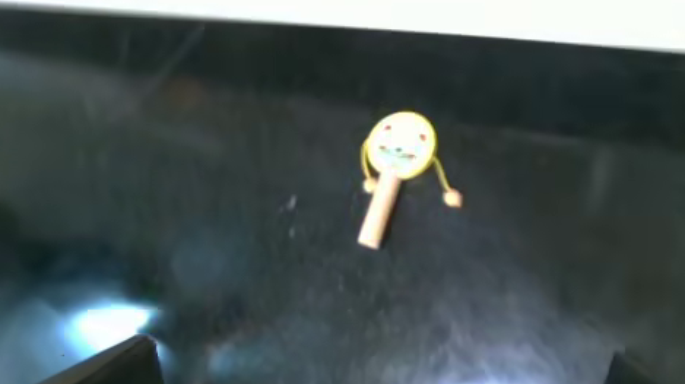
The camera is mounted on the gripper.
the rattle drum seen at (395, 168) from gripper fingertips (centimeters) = 24.2
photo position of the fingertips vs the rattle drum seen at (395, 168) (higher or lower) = lower
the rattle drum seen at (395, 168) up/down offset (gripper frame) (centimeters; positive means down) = 6.4
